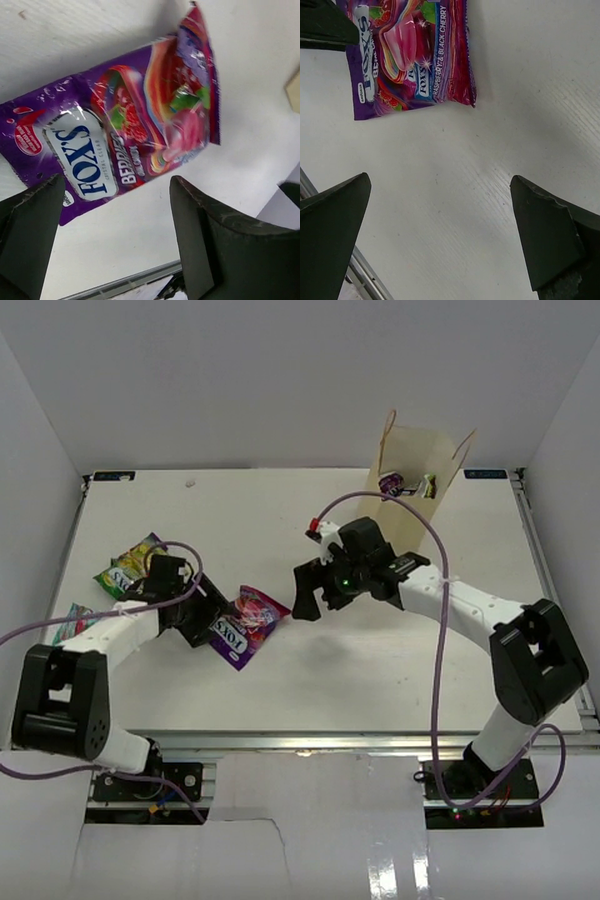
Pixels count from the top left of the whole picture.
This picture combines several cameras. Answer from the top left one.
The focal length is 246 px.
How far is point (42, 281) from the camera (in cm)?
11.6
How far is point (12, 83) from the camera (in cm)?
13.1
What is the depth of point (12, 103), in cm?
12.7
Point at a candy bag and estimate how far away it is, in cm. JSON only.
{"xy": [117, 134], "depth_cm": 15.2}
